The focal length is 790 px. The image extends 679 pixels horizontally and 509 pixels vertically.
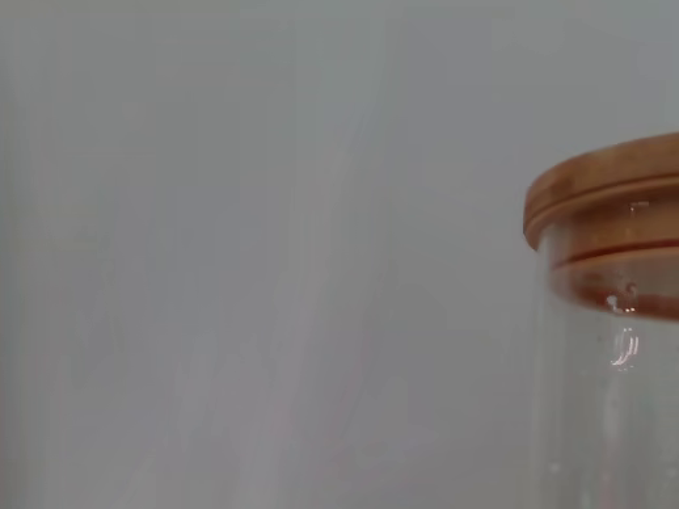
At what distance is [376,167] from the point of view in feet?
1.38

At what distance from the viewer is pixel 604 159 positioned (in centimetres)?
24.8

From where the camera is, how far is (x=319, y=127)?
42.7cm

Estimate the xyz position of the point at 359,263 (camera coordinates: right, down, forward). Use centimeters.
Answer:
(1.1, 0.4, 41.5)

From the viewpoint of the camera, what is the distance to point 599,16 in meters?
0.42

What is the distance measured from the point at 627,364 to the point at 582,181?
6.7cm

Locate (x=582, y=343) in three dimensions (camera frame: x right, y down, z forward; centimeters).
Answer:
(8.7, 3.2, 28.5)

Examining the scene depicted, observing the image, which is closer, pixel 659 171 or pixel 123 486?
pixel 659 171

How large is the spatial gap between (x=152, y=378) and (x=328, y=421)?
0.10 m

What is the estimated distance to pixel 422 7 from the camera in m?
0.43

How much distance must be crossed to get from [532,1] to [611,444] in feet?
0.82

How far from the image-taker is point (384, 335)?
16.11 inches

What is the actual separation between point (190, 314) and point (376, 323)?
99 millimetres

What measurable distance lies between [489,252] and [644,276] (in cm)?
15.1

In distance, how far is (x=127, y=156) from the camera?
1.433ft

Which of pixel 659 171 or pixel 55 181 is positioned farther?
pixel 55 181

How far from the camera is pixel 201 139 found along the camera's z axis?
0.43m

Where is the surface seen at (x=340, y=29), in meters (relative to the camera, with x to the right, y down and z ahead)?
(0.000, -0.122, 0.432)

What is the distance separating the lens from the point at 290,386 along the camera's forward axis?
412 millimetres

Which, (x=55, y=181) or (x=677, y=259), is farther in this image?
(x=55, y=181)

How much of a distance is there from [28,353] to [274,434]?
0.14m
